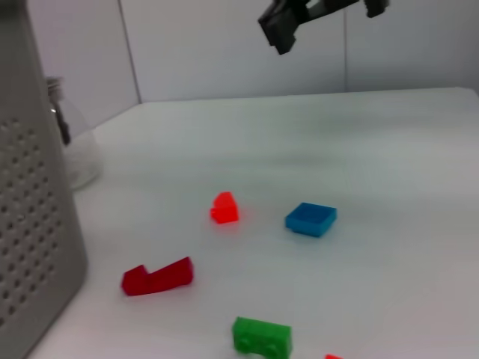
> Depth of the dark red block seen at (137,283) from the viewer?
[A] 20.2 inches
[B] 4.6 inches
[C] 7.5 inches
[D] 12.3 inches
D
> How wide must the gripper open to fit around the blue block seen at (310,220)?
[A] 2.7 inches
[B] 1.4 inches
B
